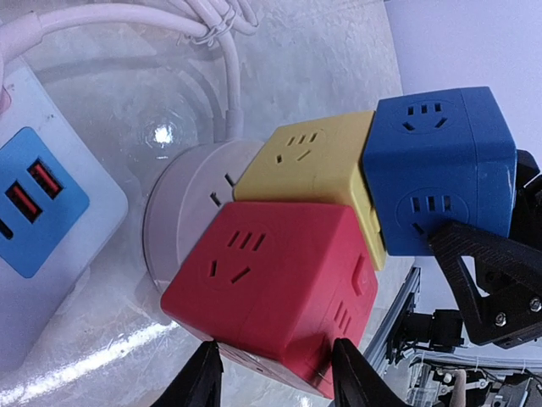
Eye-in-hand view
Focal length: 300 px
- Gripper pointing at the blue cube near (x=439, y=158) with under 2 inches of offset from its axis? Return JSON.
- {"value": false}
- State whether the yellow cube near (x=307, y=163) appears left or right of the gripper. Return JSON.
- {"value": "right"}
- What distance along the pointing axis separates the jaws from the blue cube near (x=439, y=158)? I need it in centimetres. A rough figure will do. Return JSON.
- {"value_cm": 3}
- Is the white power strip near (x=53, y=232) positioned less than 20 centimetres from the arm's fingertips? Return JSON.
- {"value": true}
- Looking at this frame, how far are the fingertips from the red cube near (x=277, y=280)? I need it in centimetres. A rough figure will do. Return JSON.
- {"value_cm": 3}
